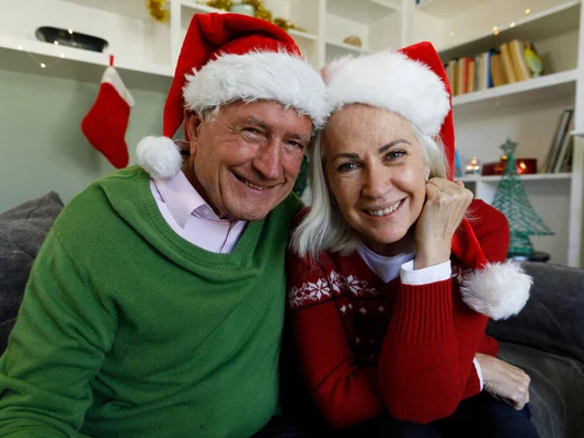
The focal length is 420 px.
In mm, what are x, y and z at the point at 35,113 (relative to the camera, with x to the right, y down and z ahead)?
(-1435, -592, 2350)

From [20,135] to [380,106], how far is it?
2.19m

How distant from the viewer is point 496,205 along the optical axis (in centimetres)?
238

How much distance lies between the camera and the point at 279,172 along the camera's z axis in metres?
0.92

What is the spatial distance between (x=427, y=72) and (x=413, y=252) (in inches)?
17.4

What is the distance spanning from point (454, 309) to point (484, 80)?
226 cm

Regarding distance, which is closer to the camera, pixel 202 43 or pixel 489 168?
pixel 202 43

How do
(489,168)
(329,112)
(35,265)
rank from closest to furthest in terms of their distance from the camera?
(35,265), (329,112), (489,168)

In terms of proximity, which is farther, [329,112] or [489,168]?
[489,168]

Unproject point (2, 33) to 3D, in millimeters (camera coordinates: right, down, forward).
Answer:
(-1515, -973, 2199)

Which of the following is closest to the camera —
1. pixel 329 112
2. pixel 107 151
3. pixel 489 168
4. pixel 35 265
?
pixel 35 265

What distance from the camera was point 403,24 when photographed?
309cm

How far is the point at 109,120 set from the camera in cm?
226

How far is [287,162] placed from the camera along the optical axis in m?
0.93

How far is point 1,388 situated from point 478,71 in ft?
9.77

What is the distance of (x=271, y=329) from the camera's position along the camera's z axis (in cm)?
102

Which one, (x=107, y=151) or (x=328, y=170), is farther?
(x=107, y=151)

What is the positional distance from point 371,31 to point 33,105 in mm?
2489

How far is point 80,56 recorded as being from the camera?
2160 mm

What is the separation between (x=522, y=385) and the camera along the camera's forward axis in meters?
1.02

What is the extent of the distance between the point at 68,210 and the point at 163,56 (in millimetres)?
1959

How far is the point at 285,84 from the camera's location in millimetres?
871

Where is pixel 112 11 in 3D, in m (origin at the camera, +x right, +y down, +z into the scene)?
(-1.06, -1.23, 2.49)
